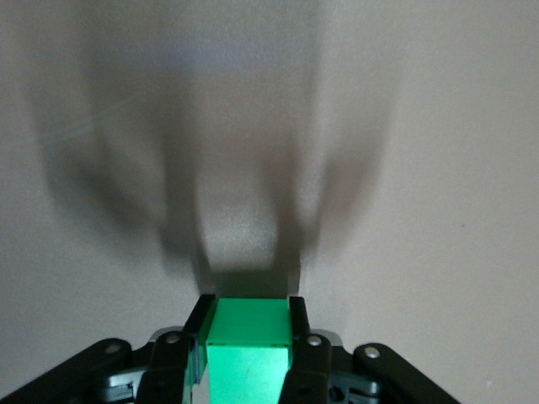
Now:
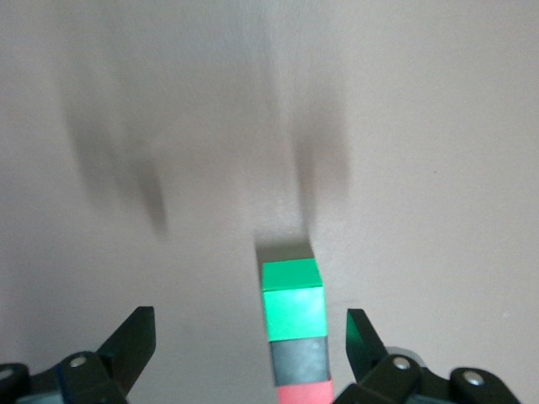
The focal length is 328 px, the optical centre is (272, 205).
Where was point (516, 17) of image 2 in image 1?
out of view
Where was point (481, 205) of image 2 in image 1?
[502, 269]
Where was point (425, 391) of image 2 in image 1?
on the gripper
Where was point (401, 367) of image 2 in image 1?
on the gripper
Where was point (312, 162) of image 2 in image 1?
[309, 185]
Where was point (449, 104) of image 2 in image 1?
[504, 142]
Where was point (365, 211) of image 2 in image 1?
[363, 255]
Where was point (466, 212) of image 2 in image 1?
[483, 273]
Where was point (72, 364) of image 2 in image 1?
on the gripper
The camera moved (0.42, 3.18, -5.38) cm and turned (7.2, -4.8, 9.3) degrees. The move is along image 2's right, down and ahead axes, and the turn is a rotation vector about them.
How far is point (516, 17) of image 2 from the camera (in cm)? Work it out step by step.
Match in image 1: out of view, so can't triangulate
Depth ≈ 17.0 cm
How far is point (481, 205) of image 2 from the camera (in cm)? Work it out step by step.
Match in image 1: (502, 269)
Lens distortion: small
Without the rotation = (502, 269) rotated by (-7.2, 4.8, -9.3) degrees = (565, 274)
Disparity in x = 565 - 481 = 84 px
Pixels from centre = 565 - 272 = 293 px
Depth = (focal length × move right - pixels from centre × move ahead) / disparity = (328 × 0.42 - 293 × (-5.38)) / 84 = (137.76 - (-1576.34)) / 84 = 1714.1 / 84 = 20.4 cm
